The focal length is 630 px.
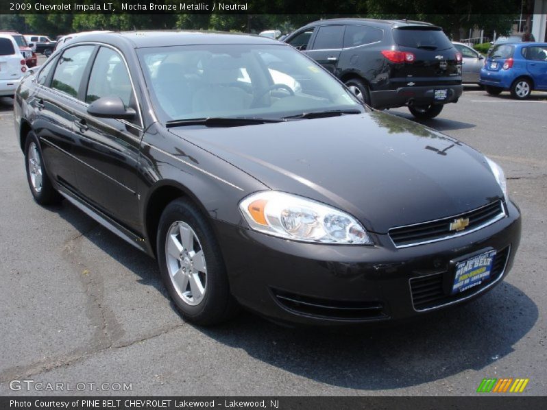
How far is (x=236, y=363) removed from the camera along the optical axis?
10.9ft

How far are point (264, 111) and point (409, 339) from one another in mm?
1808

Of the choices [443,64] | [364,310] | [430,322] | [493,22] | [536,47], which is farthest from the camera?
[493,22]

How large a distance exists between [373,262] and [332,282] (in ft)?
0.70

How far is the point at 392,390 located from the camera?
3.06m

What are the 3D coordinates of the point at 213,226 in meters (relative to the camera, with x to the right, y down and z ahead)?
(-0.32, 0.11, 3.33)

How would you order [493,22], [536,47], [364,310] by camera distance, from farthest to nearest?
[493,22], [536,47], [364,310]

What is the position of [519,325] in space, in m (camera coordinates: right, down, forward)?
(1.45, 0.71, 3.70)

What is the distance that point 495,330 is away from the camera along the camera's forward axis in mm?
3639

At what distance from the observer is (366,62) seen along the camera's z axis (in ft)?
35.4

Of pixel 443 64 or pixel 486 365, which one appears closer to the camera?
pixel 486 365

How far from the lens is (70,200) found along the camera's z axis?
533 centimetres

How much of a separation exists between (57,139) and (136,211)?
5.35 ft

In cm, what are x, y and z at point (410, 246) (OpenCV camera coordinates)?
(67, 20, 308)

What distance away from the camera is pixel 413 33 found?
1083 centimetres

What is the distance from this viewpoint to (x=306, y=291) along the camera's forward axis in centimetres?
305

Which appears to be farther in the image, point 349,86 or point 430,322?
point 349,86

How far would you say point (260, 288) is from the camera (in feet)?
10.4

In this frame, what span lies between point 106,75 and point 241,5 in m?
37.9

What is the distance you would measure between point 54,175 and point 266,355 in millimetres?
3105

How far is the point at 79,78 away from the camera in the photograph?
515 centimetres

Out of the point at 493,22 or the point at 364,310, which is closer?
the point at 364,310

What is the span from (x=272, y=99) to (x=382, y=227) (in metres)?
1.78
